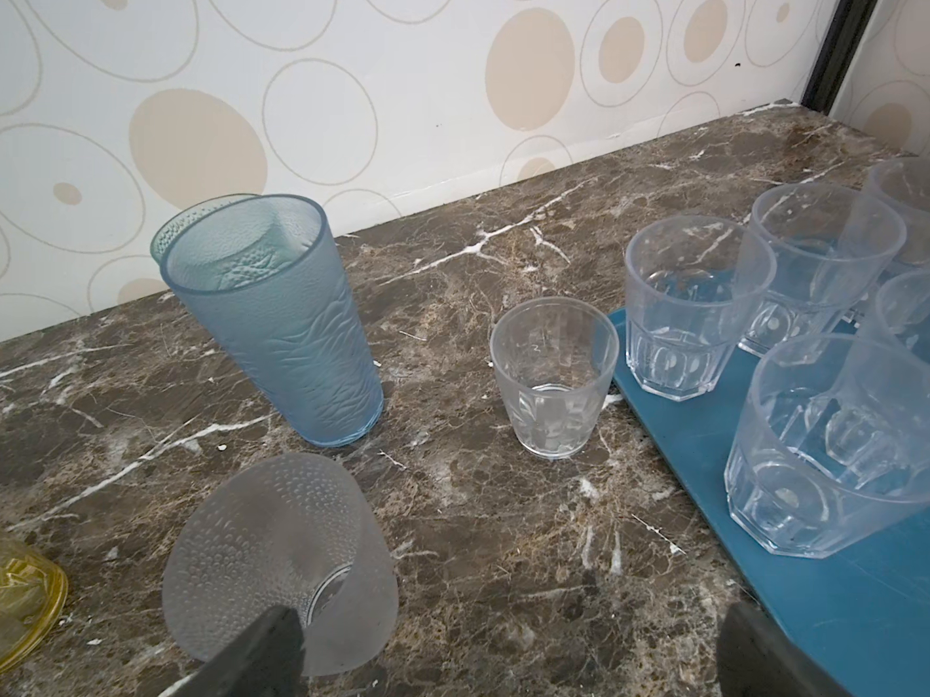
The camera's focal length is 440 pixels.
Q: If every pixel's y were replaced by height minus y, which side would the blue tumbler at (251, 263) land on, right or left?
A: Left
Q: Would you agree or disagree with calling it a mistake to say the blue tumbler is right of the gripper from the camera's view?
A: Agree
